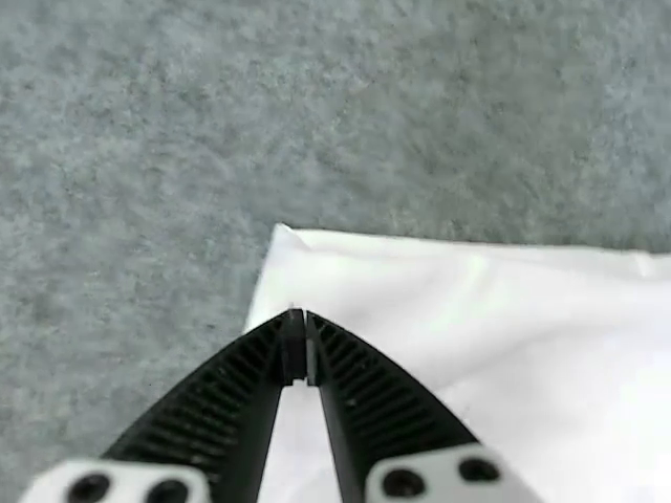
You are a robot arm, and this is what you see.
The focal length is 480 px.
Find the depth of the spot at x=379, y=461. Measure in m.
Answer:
0.080 m.
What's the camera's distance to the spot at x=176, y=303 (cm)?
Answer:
15.2 cm.
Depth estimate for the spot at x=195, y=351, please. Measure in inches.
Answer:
6.1 in.
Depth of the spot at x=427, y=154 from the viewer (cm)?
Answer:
16.5 cm.
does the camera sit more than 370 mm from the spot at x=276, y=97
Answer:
No.
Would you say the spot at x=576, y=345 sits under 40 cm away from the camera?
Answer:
Yes.
